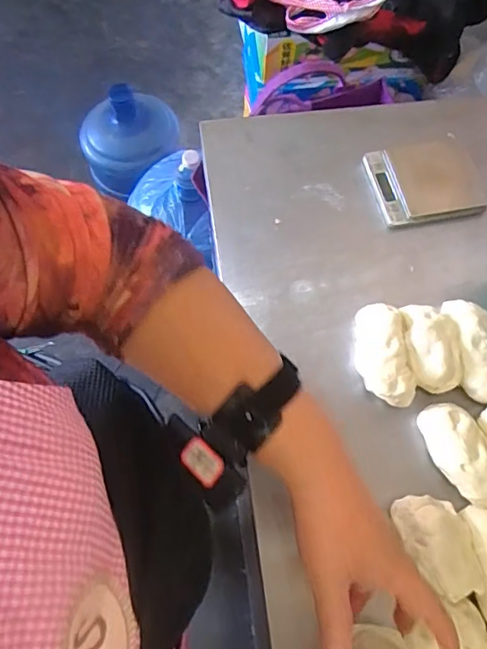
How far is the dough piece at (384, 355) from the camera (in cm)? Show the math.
Edges: (370, 304), (392, 407)
True size ≈ 10.6 cm
Size in pixels = √((392 − 370)² + (407 − 304)²) = 105 px
Focal length ≈ 500 px
Depth = focal length × true size ÷ size in pixels = 500 × 10.6 ÷ 105 = 50.5 cm
